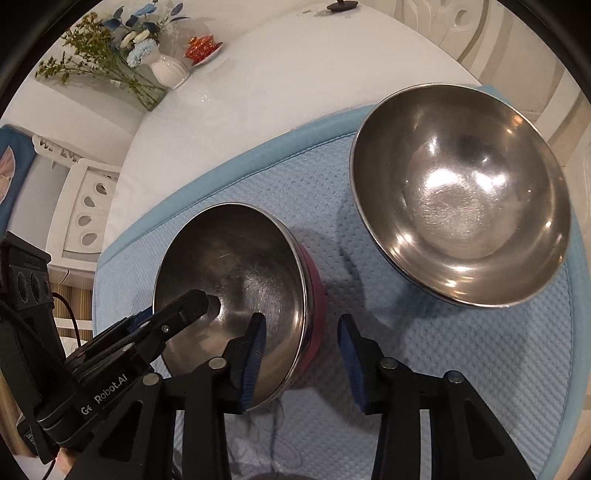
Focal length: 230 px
(1) Camera-to-surface at (x=142, y=126) range? Measure in mm.
Solution: roughly 492 mm
(2) Would the surface at (x=169, y=281) be farther from the viewpoint than the surface at (x=407, y=379)?
Solution: yes
(3) In terms of distance to the camera, which is greater: the surface at (x=419, y=331) or the surface at (x=381, y=246)?
Solution: the surface at (x=419, y=331)
(4) Depth estimate for the surface at (x=158, y=280), please. Measure in mm.
Solution: roughly 134 mm
(5) What's the depth of the surface at (x=438, y=304) in this frame? Measure in mm.
Solution: roughly 112 mm
